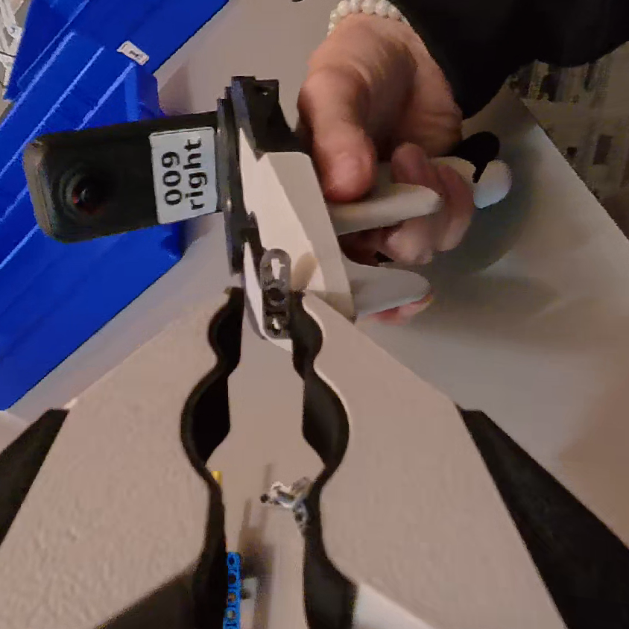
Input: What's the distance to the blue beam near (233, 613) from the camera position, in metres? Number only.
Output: 0.268
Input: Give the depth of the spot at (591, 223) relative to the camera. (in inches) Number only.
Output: 10.2
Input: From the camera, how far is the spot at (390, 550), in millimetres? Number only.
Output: 72
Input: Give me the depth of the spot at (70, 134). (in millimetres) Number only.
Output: 248
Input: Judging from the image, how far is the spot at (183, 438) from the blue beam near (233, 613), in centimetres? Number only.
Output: 21.8
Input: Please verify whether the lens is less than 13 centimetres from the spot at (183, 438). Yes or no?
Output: yes
